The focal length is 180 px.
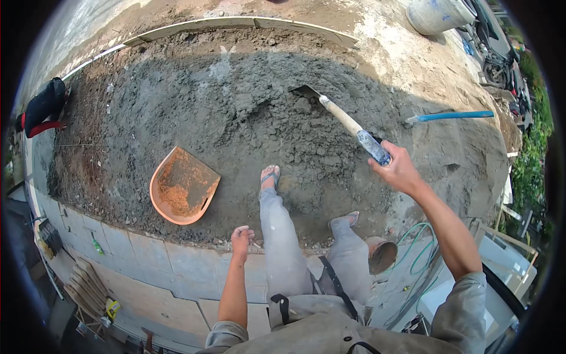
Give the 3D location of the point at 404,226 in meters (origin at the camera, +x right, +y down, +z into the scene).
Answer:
(1.129, 0.449, 1.365)

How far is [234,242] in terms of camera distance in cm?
56.8

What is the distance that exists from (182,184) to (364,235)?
54.85 inches

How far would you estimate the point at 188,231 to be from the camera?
3.703 feet

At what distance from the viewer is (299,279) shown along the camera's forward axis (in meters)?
0.469

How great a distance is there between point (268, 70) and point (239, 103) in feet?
0.831

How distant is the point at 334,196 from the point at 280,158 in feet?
1.492

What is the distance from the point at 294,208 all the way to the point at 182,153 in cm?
80.3

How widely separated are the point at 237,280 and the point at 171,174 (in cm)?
88.9

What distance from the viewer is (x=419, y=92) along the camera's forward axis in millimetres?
1002

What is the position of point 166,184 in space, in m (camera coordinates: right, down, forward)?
(-0.763, 0.044, 1.013)

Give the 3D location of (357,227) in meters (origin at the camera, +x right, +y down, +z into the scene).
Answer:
(0.559, 0.370, 1.251)

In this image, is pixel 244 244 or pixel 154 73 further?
pixel 154 73

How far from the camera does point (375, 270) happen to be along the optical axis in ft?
3.782

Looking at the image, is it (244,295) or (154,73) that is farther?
(154,73)

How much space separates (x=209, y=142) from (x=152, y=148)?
444 mm

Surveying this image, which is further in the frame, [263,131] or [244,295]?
[263,131]

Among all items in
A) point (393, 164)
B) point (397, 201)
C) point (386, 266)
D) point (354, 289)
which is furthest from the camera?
point (397, 201)

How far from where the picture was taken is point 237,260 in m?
0.502

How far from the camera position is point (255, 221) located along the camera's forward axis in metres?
1.168

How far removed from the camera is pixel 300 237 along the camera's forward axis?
4.004ft

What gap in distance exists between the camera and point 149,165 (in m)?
1.003

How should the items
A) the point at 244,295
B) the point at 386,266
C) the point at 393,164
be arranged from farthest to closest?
the point at 386,266, the point at 244,295, the point at 393,164
